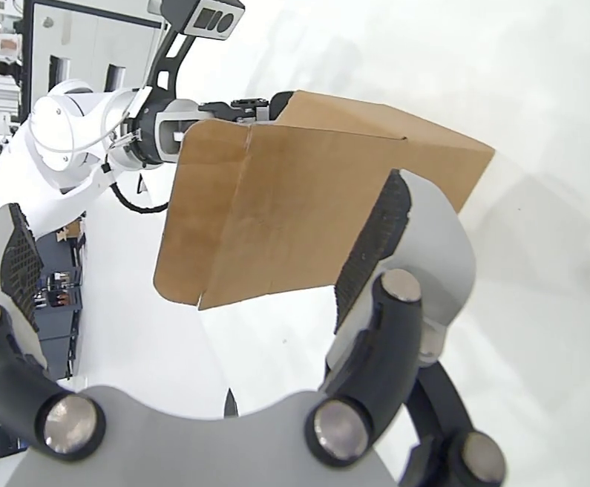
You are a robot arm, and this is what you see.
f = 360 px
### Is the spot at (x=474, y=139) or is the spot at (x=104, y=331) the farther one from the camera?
the spot at (x=104, y=331)

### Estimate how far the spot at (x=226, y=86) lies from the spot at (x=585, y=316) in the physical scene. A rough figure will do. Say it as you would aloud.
thirty-seven centimetres

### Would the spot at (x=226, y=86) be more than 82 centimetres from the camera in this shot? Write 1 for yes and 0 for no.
0

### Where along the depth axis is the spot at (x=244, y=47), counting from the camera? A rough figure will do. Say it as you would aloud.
thirty-seven centimetres

